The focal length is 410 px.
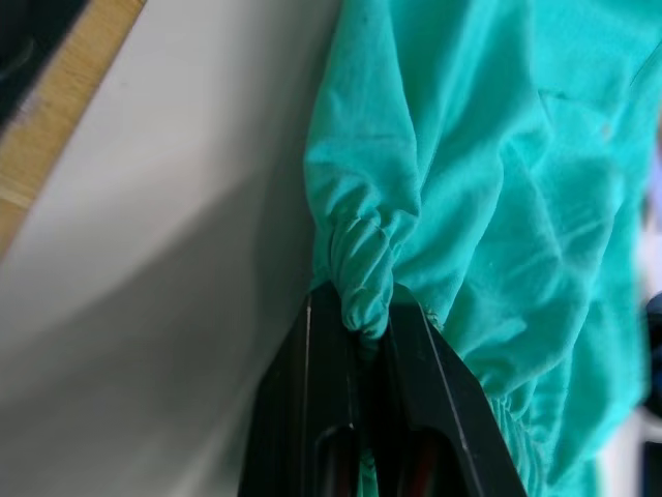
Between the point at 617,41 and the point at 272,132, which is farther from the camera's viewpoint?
the point at 617,41

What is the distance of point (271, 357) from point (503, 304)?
74 mm

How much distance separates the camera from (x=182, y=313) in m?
0.084

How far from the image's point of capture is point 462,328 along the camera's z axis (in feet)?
0.370

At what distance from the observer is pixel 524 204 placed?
0.132m

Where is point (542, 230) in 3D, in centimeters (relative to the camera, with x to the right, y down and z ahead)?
(7.1, -0.5, 13.4)

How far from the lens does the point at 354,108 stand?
8.8 centimetres

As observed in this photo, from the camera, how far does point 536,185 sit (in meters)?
0.138

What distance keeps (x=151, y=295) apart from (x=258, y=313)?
24 millimetres

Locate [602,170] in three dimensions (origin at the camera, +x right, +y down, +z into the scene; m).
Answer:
(0.112, -0.031, 0.164)

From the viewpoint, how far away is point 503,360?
125mm

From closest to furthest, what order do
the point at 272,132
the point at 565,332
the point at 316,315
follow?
the point at 316,315 → the point at 272,132 → the point at 565,332

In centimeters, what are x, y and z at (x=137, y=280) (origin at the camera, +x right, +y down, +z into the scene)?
(-3.8, 0.7, 7.9)

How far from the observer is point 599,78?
0.550 feet

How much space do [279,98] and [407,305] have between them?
5.8cm

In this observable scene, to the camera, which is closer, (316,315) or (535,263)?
(316,315)

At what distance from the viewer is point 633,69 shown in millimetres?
180

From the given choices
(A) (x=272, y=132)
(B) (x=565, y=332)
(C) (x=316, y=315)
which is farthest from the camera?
(B) (x=565, y=332)

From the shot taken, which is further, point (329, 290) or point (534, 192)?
point (534, 192)

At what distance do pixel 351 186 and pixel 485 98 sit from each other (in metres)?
0.059

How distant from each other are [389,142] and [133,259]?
0.059 m

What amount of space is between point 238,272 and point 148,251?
2.0cm

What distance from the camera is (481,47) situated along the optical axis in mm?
116
